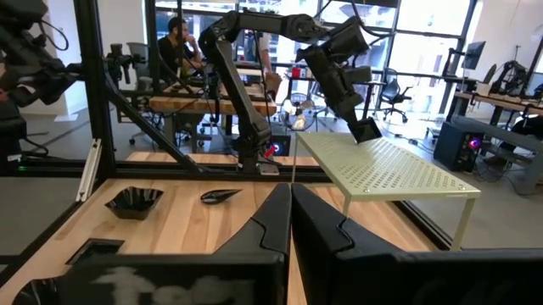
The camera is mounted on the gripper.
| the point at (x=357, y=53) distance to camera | 55.1 centimeters |
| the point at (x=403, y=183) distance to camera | 44.7 centimeters |
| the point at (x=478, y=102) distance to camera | 358.4 centimeters |
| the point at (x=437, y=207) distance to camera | 245.3 centimeters |
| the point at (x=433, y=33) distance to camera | 443.7 centimeters |
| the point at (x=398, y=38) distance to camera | 444.9 centimeters |
